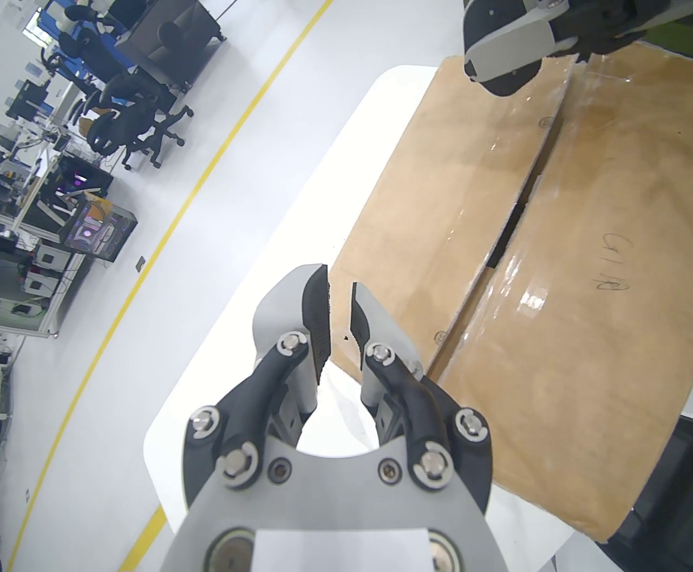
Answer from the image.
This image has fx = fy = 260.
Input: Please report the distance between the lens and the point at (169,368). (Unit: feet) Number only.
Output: 5.0
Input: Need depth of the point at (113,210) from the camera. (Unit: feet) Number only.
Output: 7.0
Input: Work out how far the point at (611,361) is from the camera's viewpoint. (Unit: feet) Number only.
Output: 0.4
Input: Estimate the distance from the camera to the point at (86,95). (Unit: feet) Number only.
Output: 7.5
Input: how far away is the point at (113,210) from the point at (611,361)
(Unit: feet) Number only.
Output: 9.8
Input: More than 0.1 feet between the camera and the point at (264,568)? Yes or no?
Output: Yes
